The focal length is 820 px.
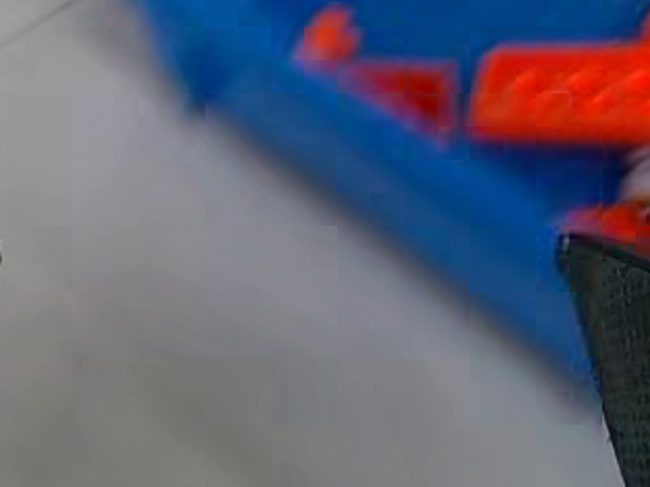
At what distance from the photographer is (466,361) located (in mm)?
209

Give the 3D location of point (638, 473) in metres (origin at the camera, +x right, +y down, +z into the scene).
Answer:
(0.032, 0.024, 0.091)

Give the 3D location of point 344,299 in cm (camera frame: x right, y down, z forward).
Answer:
(0.4, 1.5, 22.0)

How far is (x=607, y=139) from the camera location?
229 mm

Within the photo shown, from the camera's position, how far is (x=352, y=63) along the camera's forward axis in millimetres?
260

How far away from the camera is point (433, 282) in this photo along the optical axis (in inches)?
8.71

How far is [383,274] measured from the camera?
0.733 ft

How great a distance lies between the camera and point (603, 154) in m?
0.240

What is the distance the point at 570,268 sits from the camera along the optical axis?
4.17 inches

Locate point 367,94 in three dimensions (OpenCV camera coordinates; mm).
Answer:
(9, -33, 184)

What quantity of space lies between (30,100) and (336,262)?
0.119m

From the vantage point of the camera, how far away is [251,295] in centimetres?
22.0

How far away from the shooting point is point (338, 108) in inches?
7.22
